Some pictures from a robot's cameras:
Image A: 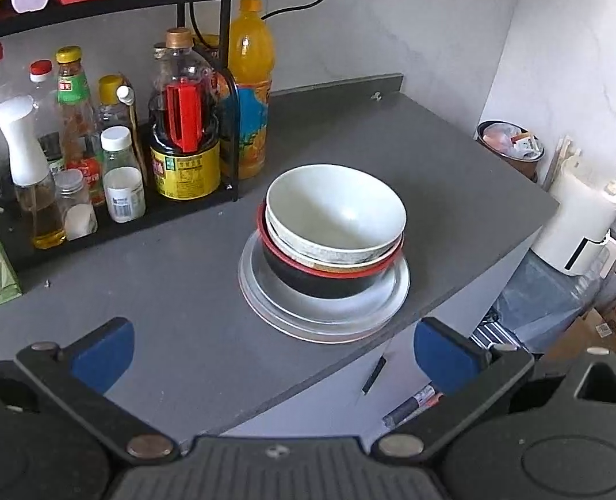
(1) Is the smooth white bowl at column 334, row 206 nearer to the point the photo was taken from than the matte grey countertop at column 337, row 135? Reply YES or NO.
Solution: YES
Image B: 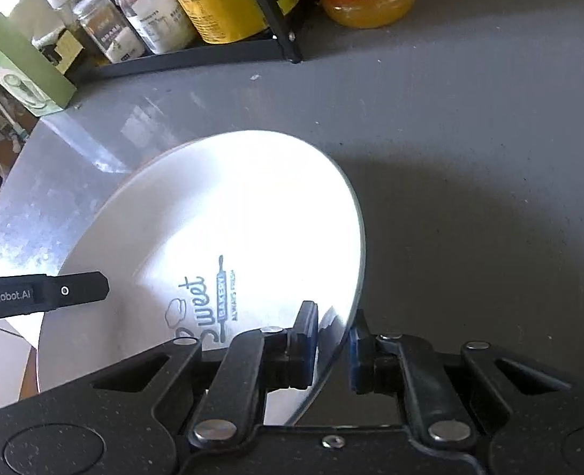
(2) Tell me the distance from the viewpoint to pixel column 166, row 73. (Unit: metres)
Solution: 0.389 metres
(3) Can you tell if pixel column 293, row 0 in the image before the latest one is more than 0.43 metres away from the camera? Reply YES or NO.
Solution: YES
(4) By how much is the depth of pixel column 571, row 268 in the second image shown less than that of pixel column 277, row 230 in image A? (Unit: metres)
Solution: 0.270 metres
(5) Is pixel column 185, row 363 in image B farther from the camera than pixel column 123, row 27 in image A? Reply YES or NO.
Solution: NO
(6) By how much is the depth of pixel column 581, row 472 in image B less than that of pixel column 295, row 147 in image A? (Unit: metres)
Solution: 0.769 metres
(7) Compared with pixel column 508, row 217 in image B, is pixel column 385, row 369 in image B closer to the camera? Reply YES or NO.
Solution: YES
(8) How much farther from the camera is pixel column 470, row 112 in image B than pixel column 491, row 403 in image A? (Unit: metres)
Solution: 0.164 metres
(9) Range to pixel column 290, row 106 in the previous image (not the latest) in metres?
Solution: 0.888 metres
